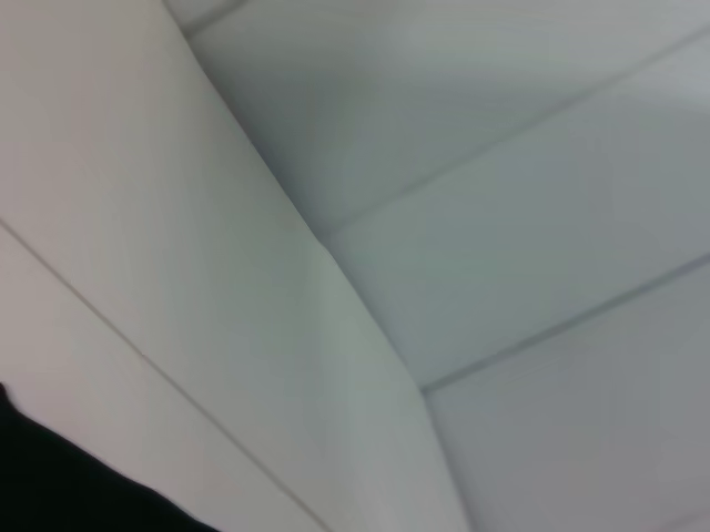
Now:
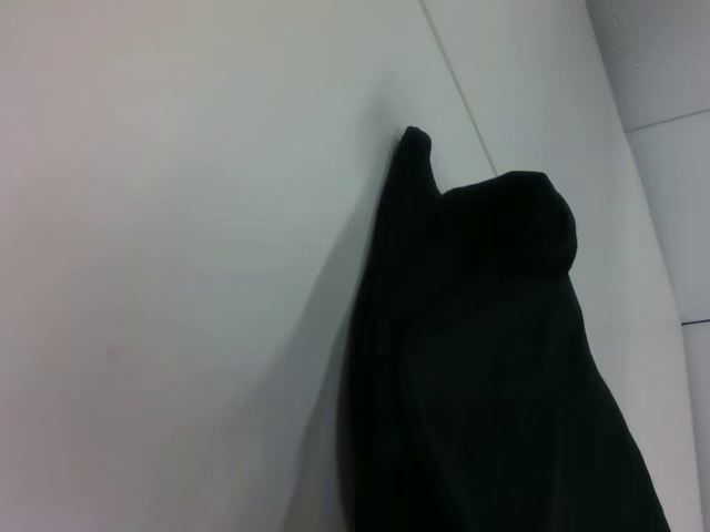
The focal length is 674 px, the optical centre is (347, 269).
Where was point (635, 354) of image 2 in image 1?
[365, 449]
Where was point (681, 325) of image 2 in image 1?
[421, 392]
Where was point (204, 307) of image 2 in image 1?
out of view
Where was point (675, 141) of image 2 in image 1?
[362, 235]
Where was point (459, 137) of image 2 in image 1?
[71, 328]
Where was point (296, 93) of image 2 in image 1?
out of view
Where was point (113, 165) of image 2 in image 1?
out of view
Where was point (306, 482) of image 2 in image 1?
out of view
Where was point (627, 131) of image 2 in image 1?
[320, 238]
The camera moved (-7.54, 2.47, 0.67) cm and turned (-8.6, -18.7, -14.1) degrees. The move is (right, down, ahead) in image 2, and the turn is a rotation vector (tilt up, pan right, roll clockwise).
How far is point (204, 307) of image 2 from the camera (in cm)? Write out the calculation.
In image 1: out of view, so can't triangulate
Depth ≈ 15.9 cm
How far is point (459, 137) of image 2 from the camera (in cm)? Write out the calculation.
In image 1: (71, 328)
Lens distortion: small
Corrected for the turn = (71, 328) rotated by (8.6, 18.7, 14.1) degrees = (309, 188)
Disparity in x = 309 - 459 = -150 px
Pixels from centre = 309 - 347 = -38 px
Depth = (focal length × move right - pixels from centre × move ahead) / disparity = (674 × (-7.54) - (-38) × 0.67) / (-150) = (-5081.96 - (-25.46)) / (-150) = -5056.5 / (-150) = 33.7 cm
